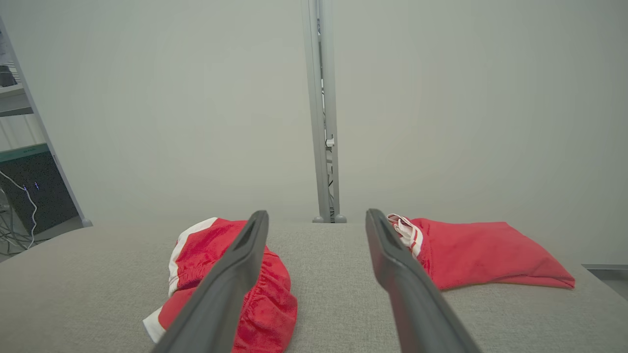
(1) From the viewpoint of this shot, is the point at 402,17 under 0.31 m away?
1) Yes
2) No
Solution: 2) No
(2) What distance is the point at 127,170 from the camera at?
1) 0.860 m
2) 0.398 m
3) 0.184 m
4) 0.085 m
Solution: 1) 0.860 m
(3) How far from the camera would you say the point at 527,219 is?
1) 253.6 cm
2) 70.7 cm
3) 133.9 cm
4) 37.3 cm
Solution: 2) 70.7 cm
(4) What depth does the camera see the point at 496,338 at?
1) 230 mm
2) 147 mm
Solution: 1) 230 mm
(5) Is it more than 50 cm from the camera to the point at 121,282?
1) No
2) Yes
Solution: 1) No
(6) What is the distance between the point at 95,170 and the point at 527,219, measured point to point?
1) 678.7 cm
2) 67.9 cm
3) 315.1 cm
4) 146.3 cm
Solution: 4) 146.3 cm
